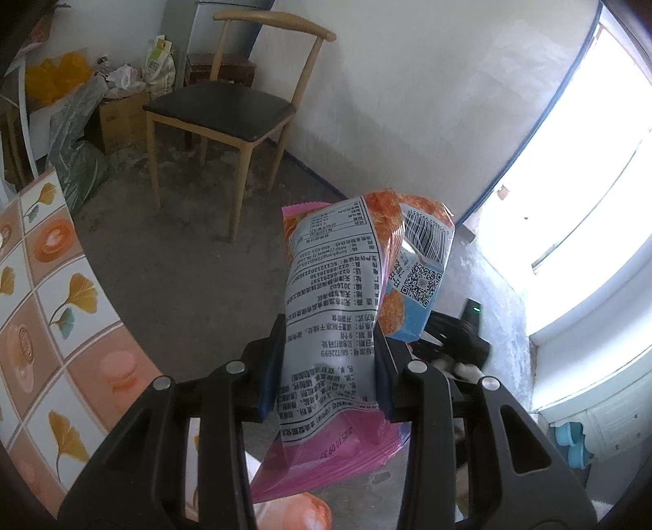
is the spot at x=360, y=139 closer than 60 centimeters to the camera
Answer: no
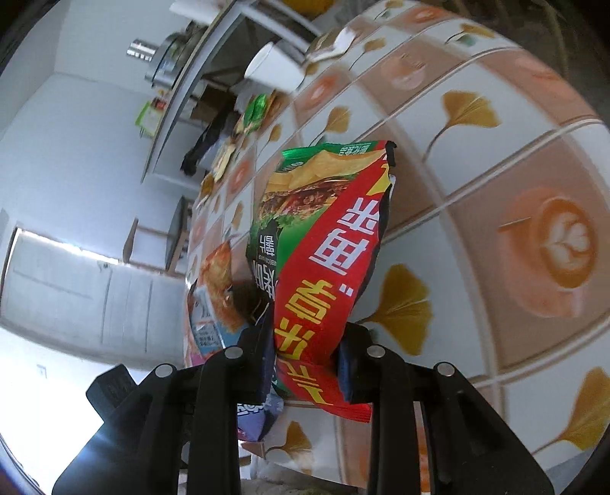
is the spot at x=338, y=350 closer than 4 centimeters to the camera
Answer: no
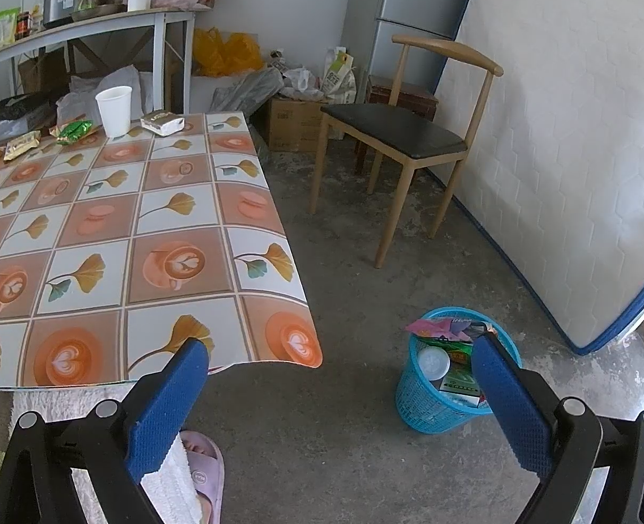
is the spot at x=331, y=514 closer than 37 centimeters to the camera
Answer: no
